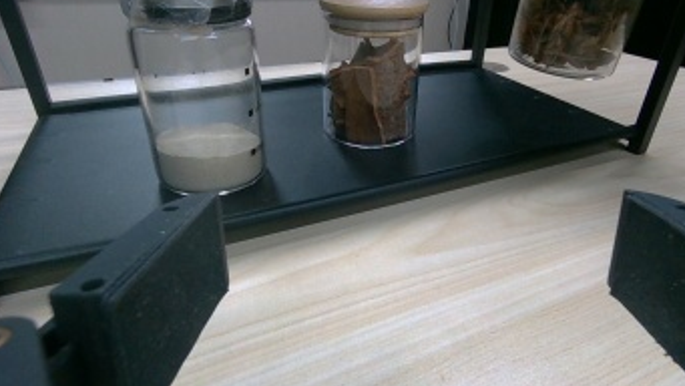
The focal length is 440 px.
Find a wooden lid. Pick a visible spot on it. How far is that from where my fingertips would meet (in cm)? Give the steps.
Where the fingertips would meet: pixel (418, 206), depth ≈ 11.4 cm
Wooden lid: pixel (356, 5), depth ≈ 24.5 cm
Forward = object depth - fingertip depth = 24.5 - 11.4 = 13.1 cm
Right of the fingertips ≈ -2.3 cm
Down from the fingertips ≈ -10.4 cm
Total distance = √(forward² + right² + down²) = √(13.1² + (-2.3)² + (-10.4)²) = 16.9 cm
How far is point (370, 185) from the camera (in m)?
0.235
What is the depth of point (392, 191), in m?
0.238
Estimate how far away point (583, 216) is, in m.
0.244
